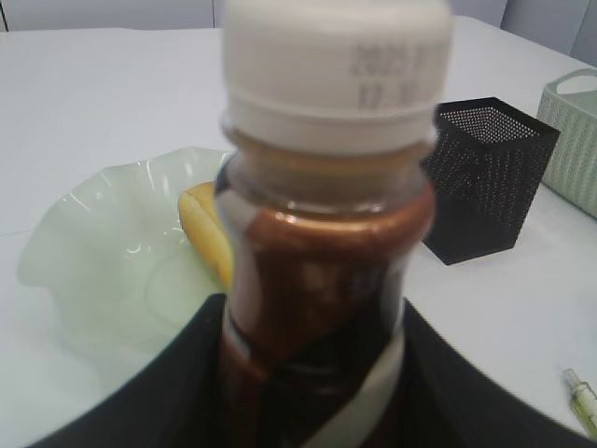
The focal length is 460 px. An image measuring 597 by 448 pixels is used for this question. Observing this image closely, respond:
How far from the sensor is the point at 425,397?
0.079 m

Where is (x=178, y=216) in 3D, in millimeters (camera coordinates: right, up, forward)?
(-99, -6, 378)

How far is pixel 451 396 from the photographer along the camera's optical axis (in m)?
0.075

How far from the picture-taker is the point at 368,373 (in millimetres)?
80

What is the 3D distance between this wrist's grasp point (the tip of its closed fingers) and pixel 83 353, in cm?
22.3

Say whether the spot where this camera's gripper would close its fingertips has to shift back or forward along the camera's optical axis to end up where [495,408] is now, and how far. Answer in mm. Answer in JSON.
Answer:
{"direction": "back", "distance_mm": 49}

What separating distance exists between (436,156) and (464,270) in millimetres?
94

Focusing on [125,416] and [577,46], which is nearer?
[125,416]

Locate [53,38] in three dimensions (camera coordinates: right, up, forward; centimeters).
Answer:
(-42.6, 29.4, 80.3)

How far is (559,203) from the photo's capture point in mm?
459

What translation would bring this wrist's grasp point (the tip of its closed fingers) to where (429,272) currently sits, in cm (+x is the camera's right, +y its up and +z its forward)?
(10.1, -1.9, 24.4)

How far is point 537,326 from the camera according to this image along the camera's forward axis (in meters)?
0.324

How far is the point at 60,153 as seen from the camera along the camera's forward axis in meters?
0.487

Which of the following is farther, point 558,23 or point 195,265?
point 558,23

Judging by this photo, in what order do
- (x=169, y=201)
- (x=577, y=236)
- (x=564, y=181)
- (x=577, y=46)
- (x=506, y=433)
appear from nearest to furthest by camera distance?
(x=506, y=433) < (x=169, y=201) < (x=577, y=236) < (x=564, y=181) < (x=577, y=46)

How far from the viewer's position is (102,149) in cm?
49.8

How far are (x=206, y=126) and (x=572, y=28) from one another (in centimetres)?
99.9

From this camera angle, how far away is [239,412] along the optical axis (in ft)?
0.278

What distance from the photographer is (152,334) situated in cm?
29.6

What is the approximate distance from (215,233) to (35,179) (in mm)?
243

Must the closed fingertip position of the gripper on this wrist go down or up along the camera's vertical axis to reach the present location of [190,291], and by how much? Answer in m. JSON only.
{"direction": "down", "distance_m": 0.028}

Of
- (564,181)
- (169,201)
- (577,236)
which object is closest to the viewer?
(169,201)

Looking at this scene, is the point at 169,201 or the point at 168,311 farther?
the point at 169,201

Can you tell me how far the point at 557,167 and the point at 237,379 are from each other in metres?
0.461

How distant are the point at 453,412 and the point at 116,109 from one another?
0.594 metres

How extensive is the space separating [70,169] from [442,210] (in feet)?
1.176

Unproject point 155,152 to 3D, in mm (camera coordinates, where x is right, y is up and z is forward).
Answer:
(-156, 61, 498)
